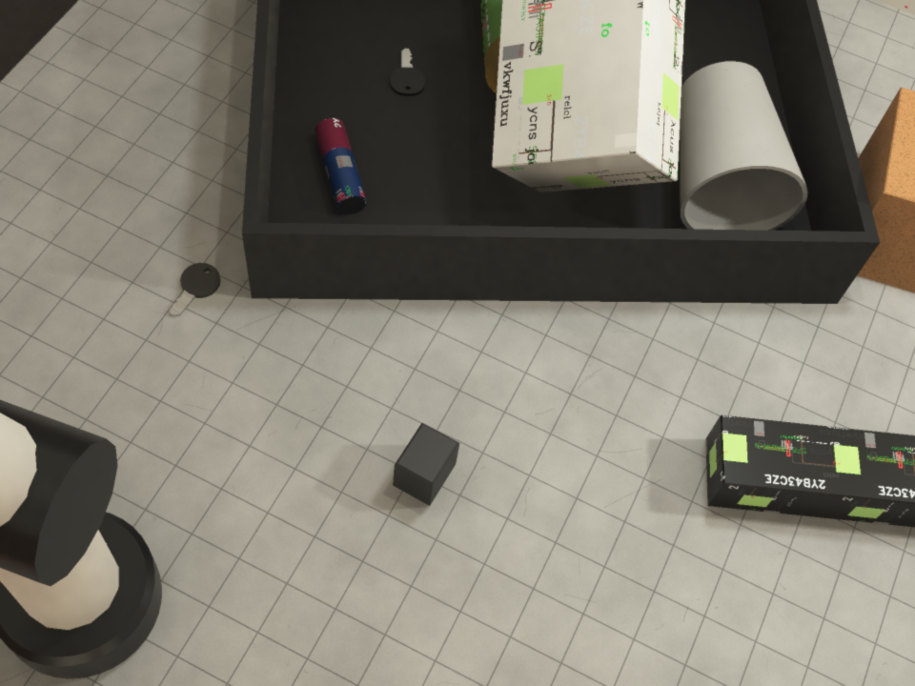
Question: Need depth of the cup at pixel (731, 141) from the camera. [centimeters] Return JSON.
Answer: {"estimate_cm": 75.7}

Question: Say which is nearer to the lens: the block at pixel (425, 464) or the battery at pixel (340, 166). Return JSON.
Answer: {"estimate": "block"}

Question: Say the depth of the surface at (134, 599). [centimeters] Return JSON.
Answer: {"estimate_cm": 62.5}

Question: Work out whether the surface at (34, 418) or the surface at (512, 264) is the more distant one. Return JSON.
Answer: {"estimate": "surface at (512, 264)"}

